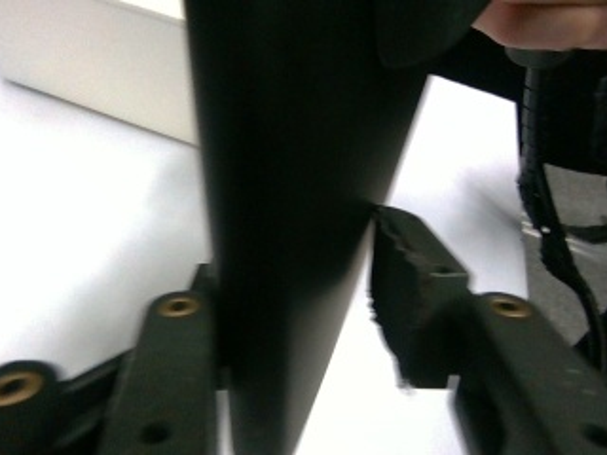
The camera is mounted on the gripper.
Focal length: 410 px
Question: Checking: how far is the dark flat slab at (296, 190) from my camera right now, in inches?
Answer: 2.7 in

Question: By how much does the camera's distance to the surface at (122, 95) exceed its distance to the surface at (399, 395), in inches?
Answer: 2.8 in

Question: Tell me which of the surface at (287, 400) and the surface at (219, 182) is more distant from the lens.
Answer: the surface at (287, 400)

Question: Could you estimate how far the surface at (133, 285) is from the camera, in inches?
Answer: 8.6 in

